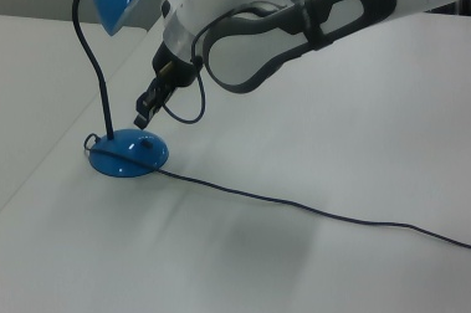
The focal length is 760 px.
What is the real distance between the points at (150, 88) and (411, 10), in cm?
41.8
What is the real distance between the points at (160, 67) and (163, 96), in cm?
6.1
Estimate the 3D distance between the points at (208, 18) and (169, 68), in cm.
11.3
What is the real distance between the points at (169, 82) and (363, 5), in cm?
35.3
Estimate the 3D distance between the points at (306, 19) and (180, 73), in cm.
26.8
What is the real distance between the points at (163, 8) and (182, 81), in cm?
11.9
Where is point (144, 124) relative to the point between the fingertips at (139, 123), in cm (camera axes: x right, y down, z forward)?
0.8, 0.3, -1.3
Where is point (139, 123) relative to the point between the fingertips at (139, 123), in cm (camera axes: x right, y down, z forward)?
0.0, 0.2, -1.7
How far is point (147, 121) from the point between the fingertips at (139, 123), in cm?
2.3
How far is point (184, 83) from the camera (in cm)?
118.0
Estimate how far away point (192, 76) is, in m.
1.174
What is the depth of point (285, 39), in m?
0.955
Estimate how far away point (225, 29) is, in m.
0.990
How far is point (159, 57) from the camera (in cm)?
116.7
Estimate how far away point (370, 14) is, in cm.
90.3
